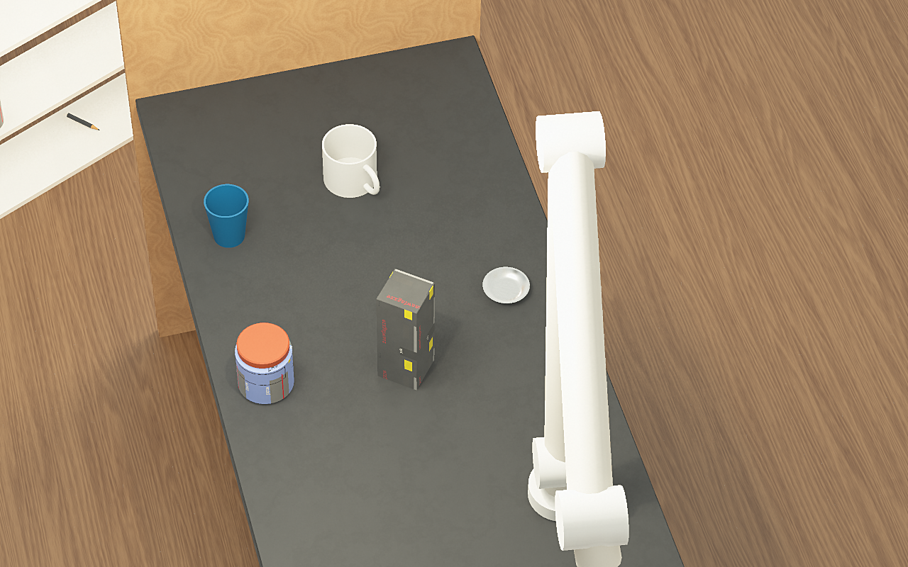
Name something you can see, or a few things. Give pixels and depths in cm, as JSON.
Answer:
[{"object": "bowl", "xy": [506, 285], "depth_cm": 413.4}, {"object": "box", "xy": [405, 329], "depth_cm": 389.1}]

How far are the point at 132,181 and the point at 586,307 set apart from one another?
2038mm

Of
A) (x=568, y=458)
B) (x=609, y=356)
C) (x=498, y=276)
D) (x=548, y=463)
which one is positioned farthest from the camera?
(x=609, y=356)

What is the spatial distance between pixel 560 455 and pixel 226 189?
2.571 ft

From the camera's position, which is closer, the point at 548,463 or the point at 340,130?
the point at 548,463

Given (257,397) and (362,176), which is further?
(362,176)

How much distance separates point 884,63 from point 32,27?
1823mm

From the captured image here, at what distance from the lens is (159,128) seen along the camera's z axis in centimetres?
435.1

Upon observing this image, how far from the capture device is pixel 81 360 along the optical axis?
4.874 meters

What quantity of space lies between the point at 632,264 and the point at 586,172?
166.6 centimetres

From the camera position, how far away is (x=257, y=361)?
389.9 centimetres

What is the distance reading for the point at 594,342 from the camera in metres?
3.314

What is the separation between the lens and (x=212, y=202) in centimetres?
416.0

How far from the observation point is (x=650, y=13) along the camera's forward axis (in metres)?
5.497

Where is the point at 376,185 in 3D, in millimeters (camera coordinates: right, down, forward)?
(-129, -164, 4202)

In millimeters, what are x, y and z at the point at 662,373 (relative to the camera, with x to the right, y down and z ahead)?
(402, 175, 4870)

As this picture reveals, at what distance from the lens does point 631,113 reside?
5.307 metres

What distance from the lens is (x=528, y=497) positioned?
152.06 inches
